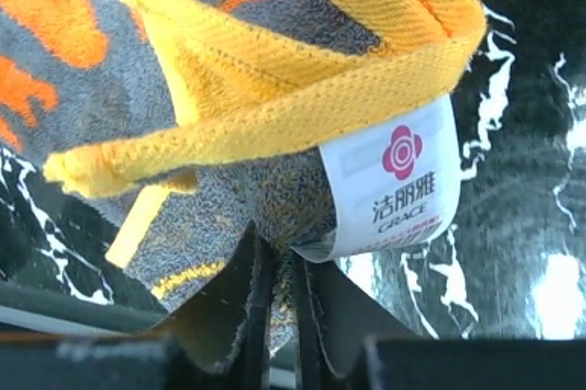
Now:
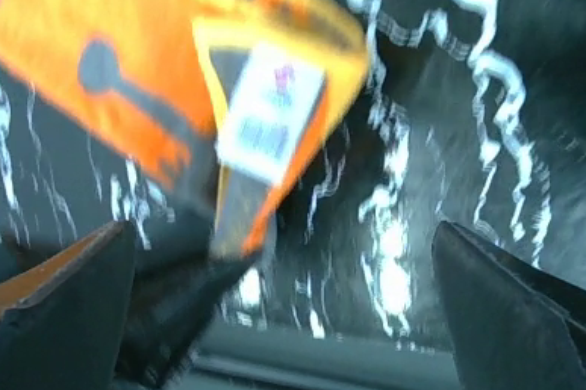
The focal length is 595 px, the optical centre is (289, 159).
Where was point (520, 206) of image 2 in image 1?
out of view
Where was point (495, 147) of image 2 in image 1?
out of view
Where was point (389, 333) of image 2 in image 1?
hidden
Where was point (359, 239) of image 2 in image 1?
hidden
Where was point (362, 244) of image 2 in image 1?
hidden
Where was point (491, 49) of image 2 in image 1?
out of view
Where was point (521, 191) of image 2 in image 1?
out of view
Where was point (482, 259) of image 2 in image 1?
on the gripper
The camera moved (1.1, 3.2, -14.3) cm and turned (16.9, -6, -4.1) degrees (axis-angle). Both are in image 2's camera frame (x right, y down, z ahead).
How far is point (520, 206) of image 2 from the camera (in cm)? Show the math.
In image 1: out of view, so can't triangulate
Estimated depth ≈ 25.7 cm
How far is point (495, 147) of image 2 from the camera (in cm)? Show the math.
In image 1: out of view, so can't triangulate
Estimated depth ≈ 25.6 cm
